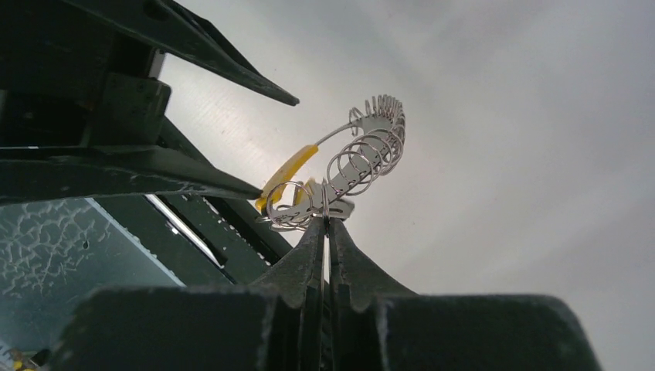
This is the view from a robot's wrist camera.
Checking: how far is the spot at (561, 179) from my camera right now? Reply in plain English.

The z-distance from the camera to the spot at (561, 179) is 36.1 centimeters.

Work out how far the spot at (219, 276) is from the camera's viewpoint. Reply in plain English.

Seen from the camera, the spot at (219, 276) lies at a depth of 44.7 centimeters.

Please compute the straight-line distance between the spot at (18, 23) and the spot at (298, 41). Reply in plain English.

Between the spot at (18, 23) and the spot at (298, 41), the distance is 25.7 centimeters.

